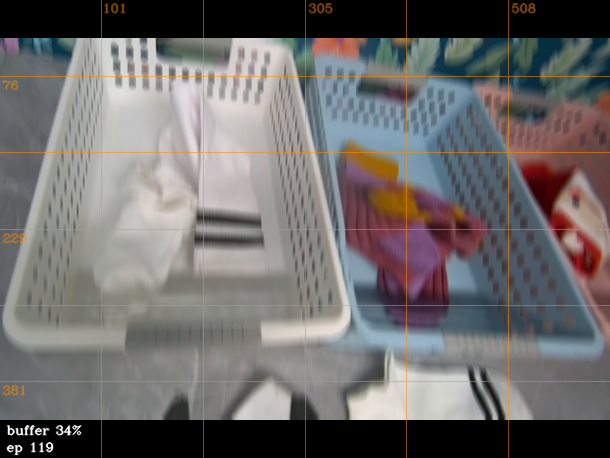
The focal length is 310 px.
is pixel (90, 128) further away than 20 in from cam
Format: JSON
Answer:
{"result": false}
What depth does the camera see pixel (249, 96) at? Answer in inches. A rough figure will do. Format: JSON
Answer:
{"result_in": 15}
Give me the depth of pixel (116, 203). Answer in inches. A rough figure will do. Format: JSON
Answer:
{"result_in": 11}
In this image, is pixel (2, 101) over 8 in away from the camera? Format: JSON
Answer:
{"result": true}
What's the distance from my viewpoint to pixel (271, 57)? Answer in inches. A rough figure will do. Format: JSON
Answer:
{"result_in": 14}
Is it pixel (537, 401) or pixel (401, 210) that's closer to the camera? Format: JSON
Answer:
{"result": "pixel (401, 210)"}
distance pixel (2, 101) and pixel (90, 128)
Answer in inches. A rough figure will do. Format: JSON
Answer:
{"result_in": 5}
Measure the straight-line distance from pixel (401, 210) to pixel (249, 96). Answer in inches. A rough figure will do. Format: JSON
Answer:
{"result_in": 9}
